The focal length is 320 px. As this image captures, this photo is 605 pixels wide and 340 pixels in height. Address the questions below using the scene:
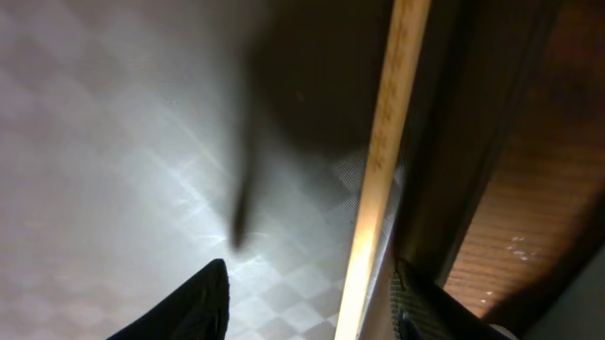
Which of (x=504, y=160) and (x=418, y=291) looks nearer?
(x=418, y=291)

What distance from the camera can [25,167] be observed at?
0.094 metres

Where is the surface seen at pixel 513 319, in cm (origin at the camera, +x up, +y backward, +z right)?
(-5.6, -11.9, 7.9)

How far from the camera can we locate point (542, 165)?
0.094m

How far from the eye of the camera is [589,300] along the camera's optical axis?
0.326 feet

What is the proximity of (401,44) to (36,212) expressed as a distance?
0.118 m

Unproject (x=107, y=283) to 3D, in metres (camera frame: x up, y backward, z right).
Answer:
(-0.040, -0.112, -0.069)

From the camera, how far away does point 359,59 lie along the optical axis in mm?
80

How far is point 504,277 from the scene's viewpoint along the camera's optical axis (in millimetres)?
111

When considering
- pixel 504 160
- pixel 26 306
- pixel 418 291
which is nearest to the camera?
pixel 418 291

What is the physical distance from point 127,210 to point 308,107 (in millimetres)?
65

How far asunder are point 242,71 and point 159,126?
0.094ft

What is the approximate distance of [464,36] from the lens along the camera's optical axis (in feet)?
0.258

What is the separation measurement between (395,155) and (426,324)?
4.2cm

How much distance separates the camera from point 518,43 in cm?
7.9

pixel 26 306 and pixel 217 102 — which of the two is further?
pixel 26 306

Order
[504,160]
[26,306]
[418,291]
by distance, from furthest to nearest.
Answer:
[26,306] > [504,160] > [418,291]

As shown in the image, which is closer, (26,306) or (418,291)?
(418,291)

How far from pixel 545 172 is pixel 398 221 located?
4.6 cm

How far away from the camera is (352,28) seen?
0.078 m

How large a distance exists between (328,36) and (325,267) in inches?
2.81

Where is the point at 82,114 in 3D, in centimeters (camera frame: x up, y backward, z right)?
(1.5, -8.7, -6.1)

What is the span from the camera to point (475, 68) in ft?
0.269
